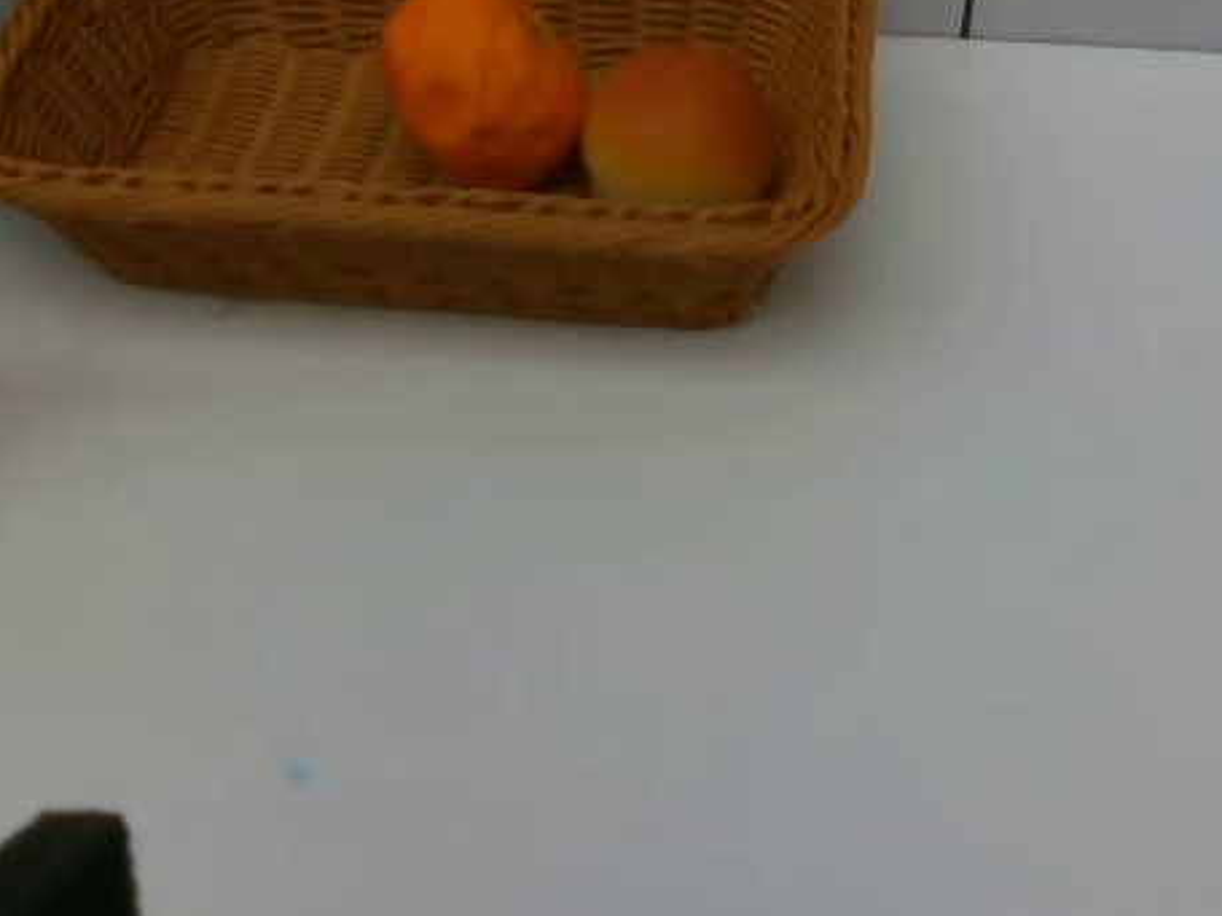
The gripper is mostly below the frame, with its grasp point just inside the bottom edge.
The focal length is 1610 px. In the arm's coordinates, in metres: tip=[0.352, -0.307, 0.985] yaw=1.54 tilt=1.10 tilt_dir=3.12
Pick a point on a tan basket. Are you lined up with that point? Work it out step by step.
Tan basket: pixel (398, 256)
Spot straight below the gripper: below the image
Error right in the image ≈ -0.086 m
Error up in the image ≈ 0.333 m
Image right, in the arm's axes = (cos(yaw), sin(yaw)) = (cos(1.54), sin(1.54)) = (0.031, 1.000)
Image up, in the arm's axes = (-sin(yaw), cos(yaw)) = (-1.000, 0.031)
Move = error right × image right + error up × image up = -0.086 × (0.031, 1.000) + 0.333 × (-1.000, 0.031) = (-0.336, -0.076) m
Target = tip + move = (0.352, -0.307) + (-0.336, -0.076) = (0.016, -0.383) m
Length of the move = √((-0.336)² + (-0.076)²) = 0.344 m
Lined up (within 0.02 m)? 0.344 ≥ 0.02, so no
